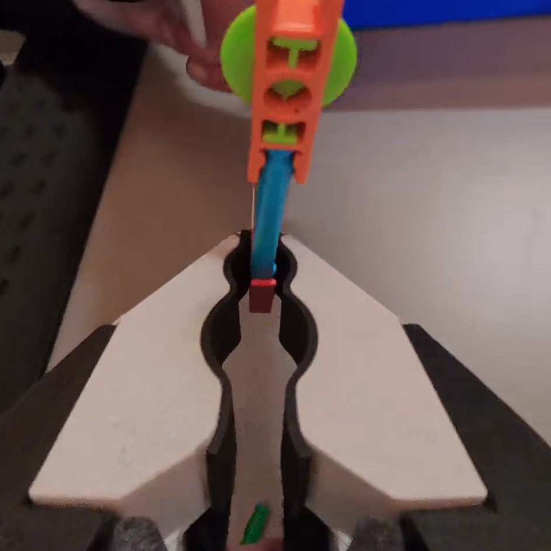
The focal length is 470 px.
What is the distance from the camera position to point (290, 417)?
0.247 ft

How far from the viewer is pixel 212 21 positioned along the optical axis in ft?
0.56

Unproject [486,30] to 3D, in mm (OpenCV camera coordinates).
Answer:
(119, -138, 270)

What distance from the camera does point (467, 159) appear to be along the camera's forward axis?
9.45 inches

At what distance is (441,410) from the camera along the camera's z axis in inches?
3.03

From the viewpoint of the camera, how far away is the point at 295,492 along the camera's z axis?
0.08 meters

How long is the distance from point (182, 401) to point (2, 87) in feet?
1.10

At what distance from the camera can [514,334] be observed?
20.1cm

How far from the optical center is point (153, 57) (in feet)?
1.08

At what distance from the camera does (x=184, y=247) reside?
0.26 metres

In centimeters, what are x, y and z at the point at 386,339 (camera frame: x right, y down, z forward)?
(2.1, 1.3, 9.1)

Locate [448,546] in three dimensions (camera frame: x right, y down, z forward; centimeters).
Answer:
(2.1, 3.4, 5.9)

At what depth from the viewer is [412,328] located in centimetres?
9.5
